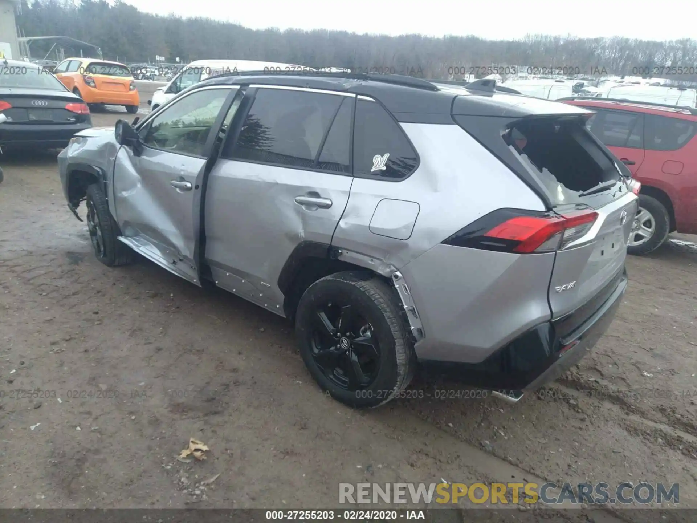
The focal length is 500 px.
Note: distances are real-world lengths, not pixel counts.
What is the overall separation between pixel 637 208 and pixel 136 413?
3106 mm

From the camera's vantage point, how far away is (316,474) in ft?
8.14

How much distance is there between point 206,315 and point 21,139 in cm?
588

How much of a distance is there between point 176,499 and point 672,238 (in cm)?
722

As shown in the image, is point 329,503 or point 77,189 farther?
point 77,189

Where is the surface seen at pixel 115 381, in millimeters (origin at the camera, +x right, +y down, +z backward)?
(-1417, 733, -3064)

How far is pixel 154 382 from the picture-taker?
3.09 m

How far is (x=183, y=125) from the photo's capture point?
376 cm

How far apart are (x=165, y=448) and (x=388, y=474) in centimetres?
114

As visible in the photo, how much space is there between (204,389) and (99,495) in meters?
0.88

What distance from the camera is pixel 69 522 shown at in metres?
2.13

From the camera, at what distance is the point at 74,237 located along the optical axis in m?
5.33

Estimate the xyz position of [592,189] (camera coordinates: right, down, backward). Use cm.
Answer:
(128, -38, -264)

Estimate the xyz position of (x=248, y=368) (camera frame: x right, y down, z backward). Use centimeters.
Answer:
(-66, 70, -331)

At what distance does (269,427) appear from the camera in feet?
9.10

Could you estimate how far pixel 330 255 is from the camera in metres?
2.73

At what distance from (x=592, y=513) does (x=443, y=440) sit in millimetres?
777

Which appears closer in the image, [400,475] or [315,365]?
[400,475]

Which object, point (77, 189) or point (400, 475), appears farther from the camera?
point (77, 189)

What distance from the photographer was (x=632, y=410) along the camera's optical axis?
3090mm

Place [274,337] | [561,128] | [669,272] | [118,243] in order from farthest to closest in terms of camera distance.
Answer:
[669,272] > [118,243] > [274,337] > [561,128]

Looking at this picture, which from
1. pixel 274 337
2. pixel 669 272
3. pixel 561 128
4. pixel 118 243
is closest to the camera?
pixel 561 128

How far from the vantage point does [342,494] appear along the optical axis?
240cm
